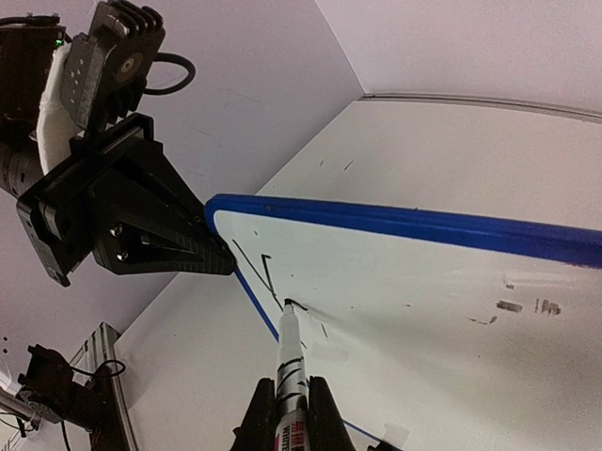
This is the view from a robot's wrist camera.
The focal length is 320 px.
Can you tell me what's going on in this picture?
A gripper holds a marker with its tip at a white board edged in blue, while another black robotic gripper is at the board's edge on the left.
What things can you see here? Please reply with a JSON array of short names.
["white board with blue edge", "marker", "black robotic gripper", "dark gripper fingers", "black cables", "white table surface", "pale wall"]
How far apart are pixel (510,88) and pixel (446,272) in real space, point to point, in centimetres? Answer in JSON.
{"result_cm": 52.3}
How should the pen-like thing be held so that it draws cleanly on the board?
Grip it firmly by the barrel, keep the tip free, and press only lightly against the surface.
What's the distance from my viewpoint to pixel (307,219), in centimetres? Answer in JSON.
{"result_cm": 9.8}
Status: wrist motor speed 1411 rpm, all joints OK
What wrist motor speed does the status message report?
The reported wrist motor speed is 1411 rpm.
